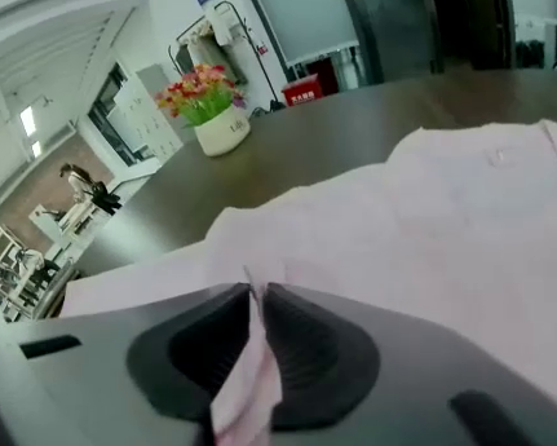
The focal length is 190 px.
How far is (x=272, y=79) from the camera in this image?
1.786 meters

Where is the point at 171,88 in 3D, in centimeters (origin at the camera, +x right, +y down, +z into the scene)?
(-21.1, -26.2, 29.4)

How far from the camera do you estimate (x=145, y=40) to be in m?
1.573

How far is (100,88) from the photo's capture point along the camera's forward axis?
2.715 metres

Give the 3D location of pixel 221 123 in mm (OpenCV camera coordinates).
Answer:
(-117, -206, 361)

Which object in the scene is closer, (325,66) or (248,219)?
(248,219)

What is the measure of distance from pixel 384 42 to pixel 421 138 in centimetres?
223.7

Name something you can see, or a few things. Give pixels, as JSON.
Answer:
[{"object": "pink cloth", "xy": [244, 385]}]

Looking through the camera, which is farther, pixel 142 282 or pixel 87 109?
pixel 87 109

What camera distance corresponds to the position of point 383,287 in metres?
0.118

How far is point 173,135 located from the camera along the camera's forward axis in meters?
2.372

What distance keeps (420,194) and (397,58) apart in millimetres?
2353

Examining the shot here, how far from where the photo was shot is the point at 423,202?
14.1cm

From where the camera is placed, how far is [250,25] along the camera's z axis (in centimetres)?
122.8

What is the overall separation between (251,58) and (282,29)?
0.525m

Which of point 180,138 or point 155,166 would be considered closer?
point 180,138

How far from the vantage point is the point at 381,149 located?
21.4 centimetres

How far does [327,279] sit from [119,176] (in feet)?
24.907
